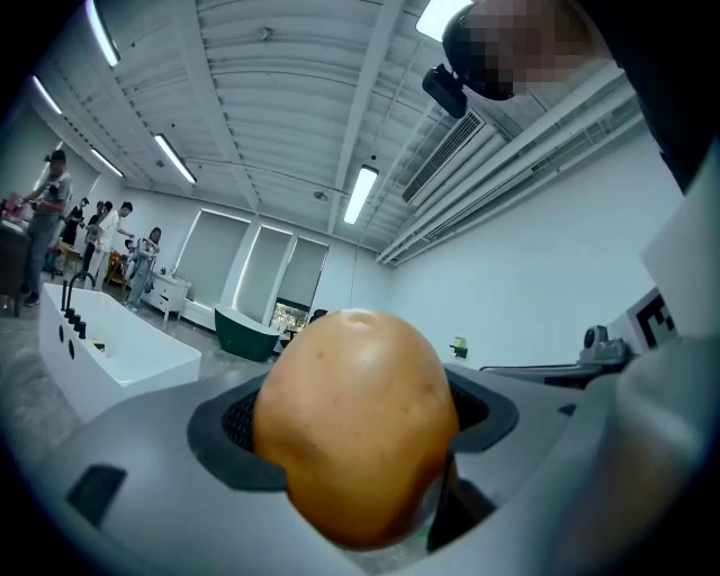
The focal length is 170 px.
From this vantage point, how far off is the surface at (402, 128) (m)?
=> Close to 1.231 meters.
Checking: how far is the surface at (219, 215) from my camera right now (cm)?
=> Roughly 304.5 centimeters.
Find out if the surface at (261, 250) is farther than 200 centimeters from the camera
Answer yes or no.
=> Yes.
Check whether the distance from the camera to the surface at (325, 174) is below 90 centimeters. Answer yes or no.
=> No.
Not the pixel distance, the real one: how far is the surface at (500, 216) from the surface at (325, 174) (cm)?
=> Roughly 218.0 centimeters in a straight line.
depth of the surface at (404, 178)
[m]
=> 1.832 meters, roughly.
